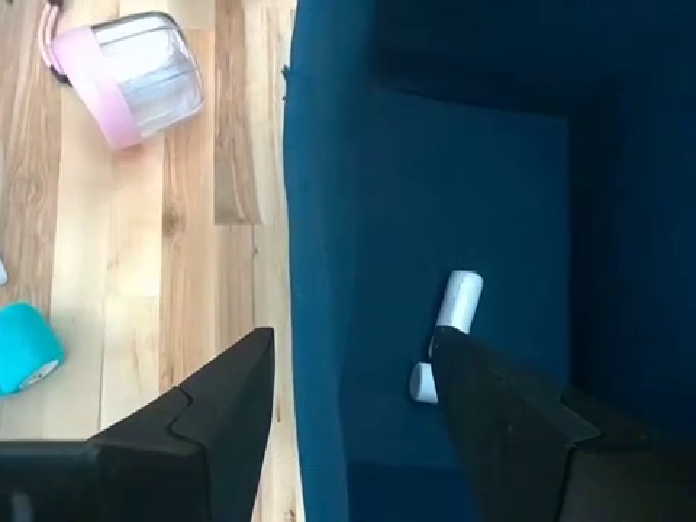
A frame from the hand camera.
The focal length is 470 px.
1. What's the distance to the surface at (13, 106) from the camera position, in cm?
38.8 cm or so.
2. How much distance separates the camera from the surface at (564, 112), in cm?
Around 44.7 cm.
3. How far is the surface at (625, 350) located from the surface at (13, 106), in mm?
That's roughly 539 mm.
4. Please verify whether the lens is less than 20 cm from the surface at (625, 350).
Nope
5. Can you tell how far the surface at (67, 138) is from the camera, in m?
About 0.390 m.
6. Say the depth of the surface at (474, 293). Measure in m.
About 0.397 m.
